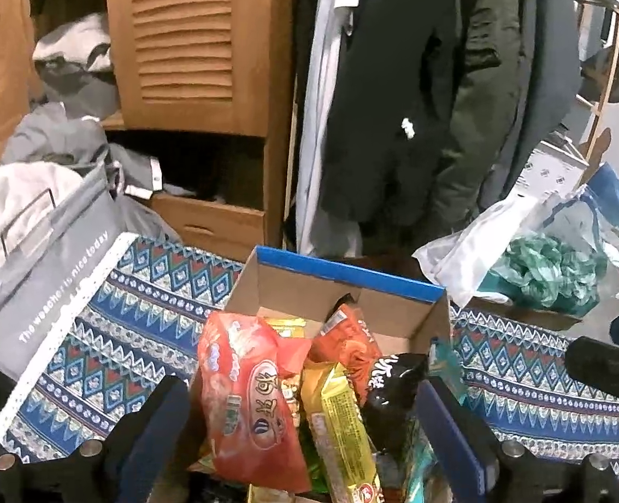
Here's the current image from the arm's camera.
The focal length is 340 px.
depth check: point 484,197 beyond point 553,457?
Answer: Yes.
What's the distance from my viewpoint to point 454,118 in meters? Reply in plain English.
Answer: 0.507 metres, roughly.
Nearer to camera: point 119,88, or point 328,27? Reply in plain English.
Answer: Looks like point 328,27.
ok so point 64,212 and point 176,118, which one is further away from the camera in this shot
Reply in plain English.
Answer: It would be point 176,118.
